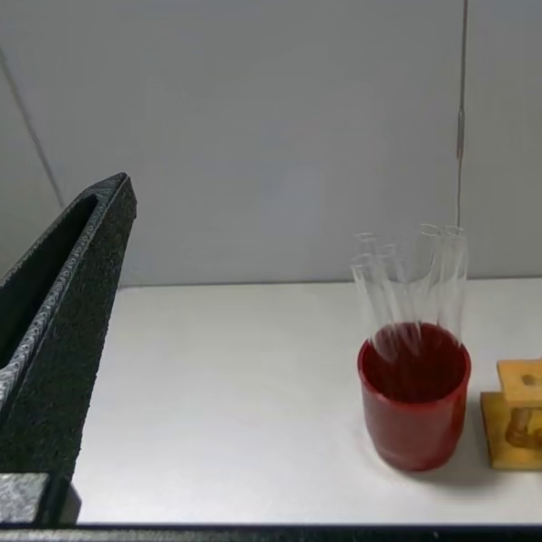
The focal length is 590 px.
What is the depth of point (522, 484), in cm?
43.7
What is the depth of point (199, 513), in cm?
44.7
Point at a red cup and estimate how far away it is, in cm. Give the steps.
Position in the image: (411, 385)
Edge pixels: (411, 349), (429, 469)
Span in the image = sqrt((429 - 411)^2 + (469 - 349)^2) = 121 px
True span ≈ 9.0 cm
Distance = focal length * true span / span in the image = 590 * 9.0 / 121 = 43.9 cm
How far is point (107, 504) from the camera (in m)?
0.462
